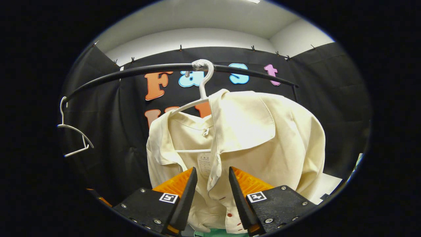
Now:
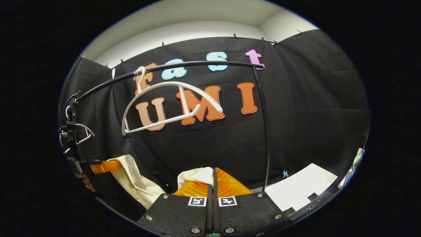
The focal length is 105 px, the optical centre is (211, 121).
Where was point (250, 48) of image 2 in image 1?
[267, 62]
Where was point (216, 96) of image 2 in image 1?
hidden
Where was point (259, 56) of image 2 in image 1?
[275, 71]
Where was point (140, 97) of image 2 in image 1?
[151, 104]
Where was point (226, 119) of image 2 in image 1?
hidden
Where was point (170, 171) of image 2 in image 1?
hidden
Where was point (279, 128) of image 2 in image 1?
hidden
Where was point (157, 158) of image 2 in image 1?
hidden
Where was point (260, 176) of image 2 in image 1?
hidden
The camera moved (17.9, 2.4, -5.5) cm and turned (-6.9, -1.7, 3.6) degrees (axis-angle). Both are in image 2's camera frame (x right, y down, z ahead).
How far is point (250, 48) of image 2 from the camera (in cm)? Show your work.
In image 1: (267, 62)
Lens distortion: too large to triangulate
Depth by eye ~ 83.0 cm
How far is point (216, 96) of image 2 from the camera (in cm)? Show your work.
In image 1: hidden, so can't triangulate
Depth by eye ~ 86.4 cm
